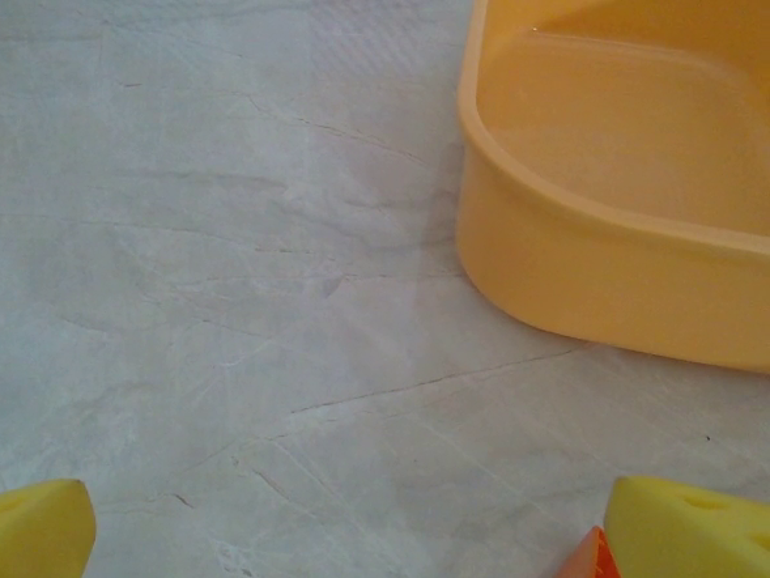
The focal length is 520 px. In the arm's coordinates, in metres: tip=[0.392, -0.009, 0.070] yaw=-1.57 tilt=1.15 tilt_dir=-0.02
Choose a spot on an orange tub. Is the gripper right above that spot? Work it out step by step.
Orange tub: pixel (615, 225)
Spot straight below the gripper: (340, 576)
Gap right in the picture ≈ 0.063 m
Gap up in the picture ≈ 0.060 m
Picture right, in the arm's axes = (cos(yaw), sin(yaw)) = (cos(-1.57), sin(-1.57)) = (0.001, -1.000)
Picture up, in the arm's axes = (-sin(yaw), cos(yaw)) = (1.000, 0.001)
Move = gap right * picture right + gap up * picture up = 0.063 * (0.001, -1.000) + 0.060 * (1.000, 0.001) = (0.060, -0.063) m
Target = tip + move = (0.392, -0.009) + (0.060, -0.063) = (0.452, -0.072) m
Distance to move = sqrt(0.060^2 + (-0.063)^2) = 0.087 m
Lined up (within 0.02 m)? 0.087 >= 0.02, so no
